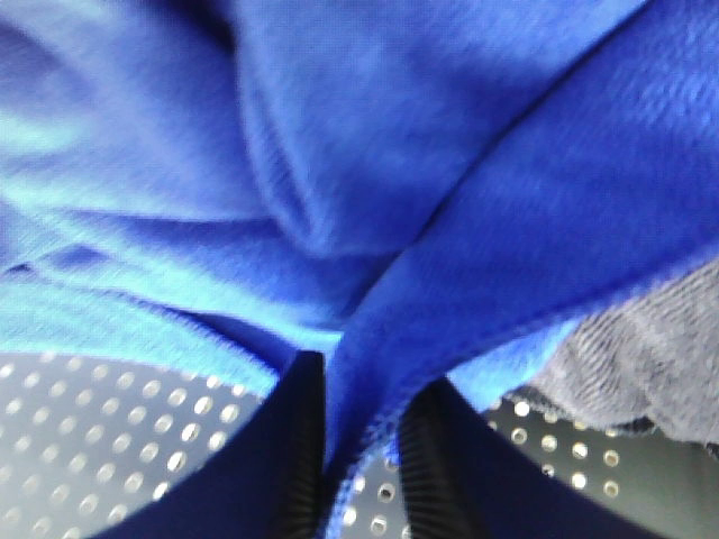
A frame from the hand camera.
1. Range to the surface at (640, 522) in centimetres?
18.4 centimetres
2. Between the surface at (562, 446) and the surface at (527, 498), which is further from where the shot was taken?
The surface at (562, 446)
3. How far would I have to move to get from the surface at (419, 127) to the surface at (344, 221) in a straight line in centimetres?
2.0 centimetres
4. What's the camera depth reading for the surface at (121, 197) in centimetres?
13.1 centimetres
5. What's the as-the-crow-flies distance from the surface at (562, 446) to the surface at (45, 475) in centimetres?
18.0 centimetres
